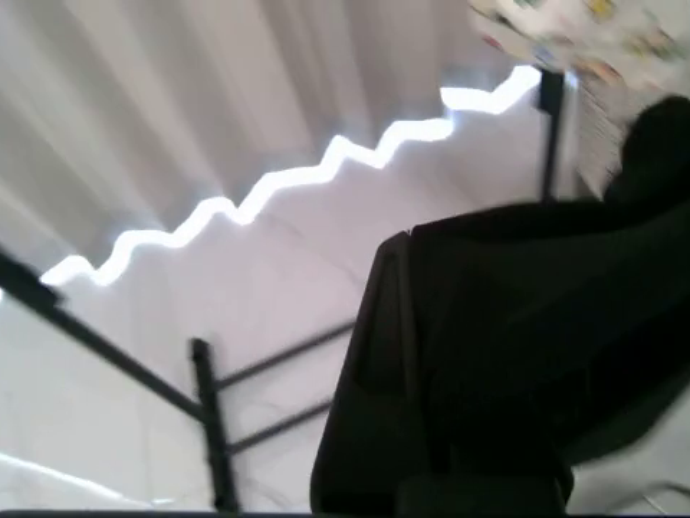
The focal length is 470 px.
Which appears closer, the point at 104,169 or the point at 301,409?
the point at 301,409

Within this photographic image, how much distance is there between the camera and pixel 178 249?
1.225 metres

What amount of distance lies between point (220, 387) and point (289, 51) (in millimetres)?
737

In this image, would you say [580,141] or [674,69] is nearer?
[674,69]

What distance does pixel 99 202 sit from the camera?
1.157 m

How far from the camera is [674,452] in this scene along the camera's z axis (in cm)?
72.7

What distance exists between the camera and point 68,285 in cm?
121.8

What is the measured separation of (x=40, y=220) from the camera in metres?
1.093

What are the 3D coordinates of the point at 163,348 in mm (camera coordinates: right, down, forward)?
(-404, 201, 1063)

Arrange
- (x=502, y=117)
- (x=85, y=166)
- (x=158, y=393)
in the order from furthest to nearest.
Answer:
(x=502, y=117)
(x=85, y=166)
(x=158, y=393)

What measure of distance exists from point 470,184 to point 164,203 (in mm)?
766

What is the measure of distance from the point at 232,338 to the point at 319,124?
0.565m

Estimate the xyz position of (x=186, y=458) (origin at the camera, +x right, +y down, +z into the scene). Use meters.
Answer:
(-0.301, 0.379, 0.900)

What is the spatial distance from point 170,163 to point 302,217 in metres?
0.339

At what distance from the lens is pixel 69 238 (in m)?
1.151

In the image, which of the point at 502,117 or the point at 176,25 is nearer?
the point at 176,25

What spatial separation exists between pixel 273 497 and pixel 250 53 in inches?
34.82

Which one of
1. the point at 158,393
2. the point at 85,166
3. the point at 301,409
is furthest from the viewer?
the point at 85,166

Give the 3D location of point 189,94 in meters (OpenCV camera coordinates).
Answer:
(-0.337, -0.357, 1.031)

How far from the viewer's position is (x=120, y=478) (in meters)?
0.908

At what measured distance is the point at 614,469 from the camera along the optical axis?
73.2 cm

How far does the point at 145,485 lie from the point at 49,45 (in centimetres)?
83.6

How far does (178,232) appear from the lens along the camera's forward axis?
124.8 centimetres
